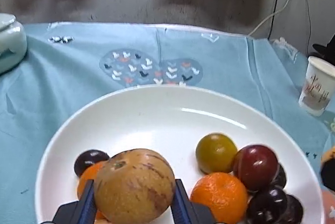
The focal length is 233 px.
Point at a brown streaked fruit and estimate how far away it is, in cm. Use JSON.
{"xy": [134, 186], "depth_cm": 10.1}
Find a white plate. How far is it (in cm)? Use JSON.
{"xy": [171, 108], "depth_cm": 26.6}
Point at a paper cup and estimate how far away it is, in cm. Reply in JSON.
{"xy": [319, 91], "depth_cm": 28.2}
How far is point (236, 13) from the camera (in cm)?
90.6
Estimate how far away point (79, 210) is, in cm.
9.3
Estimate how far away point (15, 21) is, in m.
0.35
